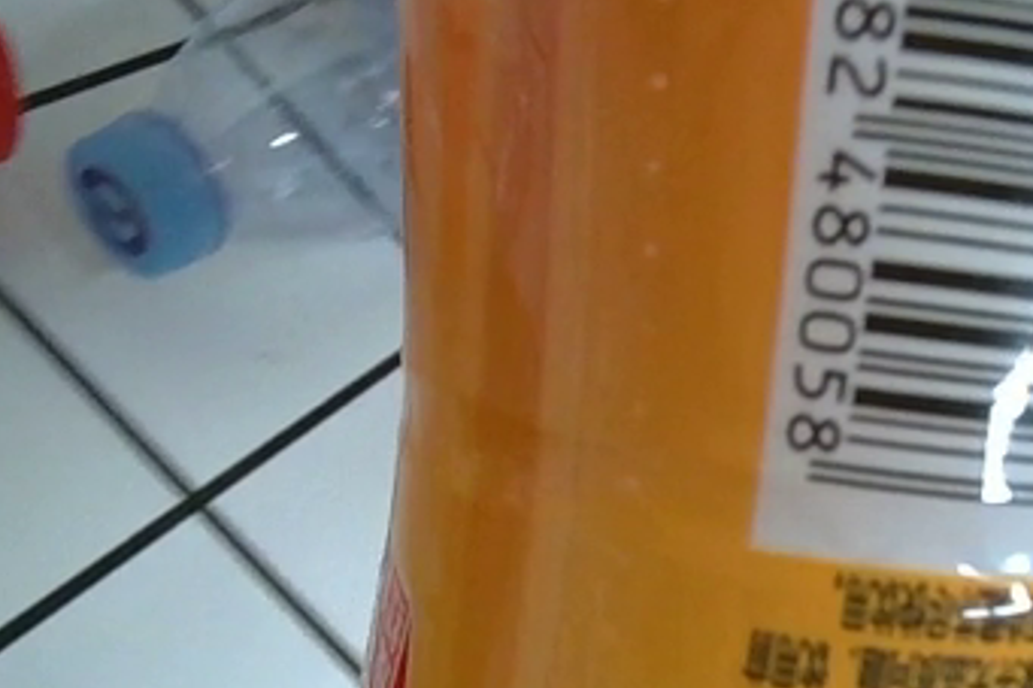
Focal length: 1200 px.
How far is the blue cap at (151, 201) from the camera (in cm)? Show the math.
Physical size ~ 3.0 cm
Edges: (113, 124), (183, 265)
Size in the image = sqrt((183 - 113)**2 + (265 - 124)**2) = 157 px
Depth = focal length * physical size / size in the image = 1200 * 3.0 / 157 = 22.9 cm
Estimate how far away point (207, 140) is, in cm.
25.3
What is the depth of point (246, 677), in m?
0.26
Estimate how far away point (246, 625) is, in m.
0.26
